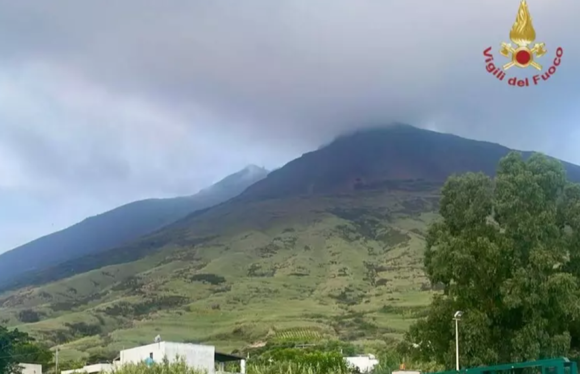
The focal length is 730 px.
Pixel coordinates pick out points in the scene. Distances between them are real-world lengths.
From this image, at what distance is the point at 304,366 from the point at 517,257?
30.3m

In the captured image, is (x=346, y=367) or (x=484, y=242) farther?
(x=346, y=367)

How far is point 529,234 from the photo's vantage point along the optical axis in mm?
29031

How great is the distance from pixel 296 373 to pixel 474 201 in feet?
89.2

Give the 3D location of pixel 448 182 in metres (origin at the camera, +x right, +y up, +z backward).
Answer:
(7.01, 0.18, -32.12)

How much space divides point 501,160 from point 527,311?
6.73m

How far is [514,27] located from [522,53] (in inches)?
49.0

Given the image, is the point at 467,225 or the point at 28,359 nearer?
the point at 467,225

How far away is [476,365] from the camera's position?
2808cm

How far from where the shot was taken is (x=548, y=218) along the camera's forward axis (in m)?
29.1

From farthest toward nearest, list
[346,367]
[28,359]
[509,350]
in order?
[28,359]
[346,367]
[509,350]

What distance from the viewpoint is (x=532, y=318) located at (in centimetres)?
2823

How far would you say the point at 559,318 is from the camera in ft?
93.7

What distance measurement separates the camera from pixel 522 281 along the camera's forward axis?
27719 millimetres

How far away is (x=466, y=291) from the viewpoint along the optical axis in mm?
29641

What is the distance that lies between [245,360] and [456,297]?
121 feet

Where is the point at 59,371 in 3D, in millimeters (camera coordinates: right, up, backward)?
(-22358, -17904, -70250)

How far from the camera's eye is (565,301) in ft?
90.8

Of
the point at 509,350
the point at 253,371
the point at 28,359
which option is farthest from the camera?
the point at 28,359

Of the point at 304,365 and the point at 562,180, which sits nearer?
the point at 562,180

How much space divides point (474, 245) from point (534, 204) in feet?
9.84

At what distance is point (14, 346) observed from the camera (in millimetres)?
63688

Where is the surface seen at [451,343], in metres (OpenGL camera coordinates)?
(6.66, -6.44, -29.89)
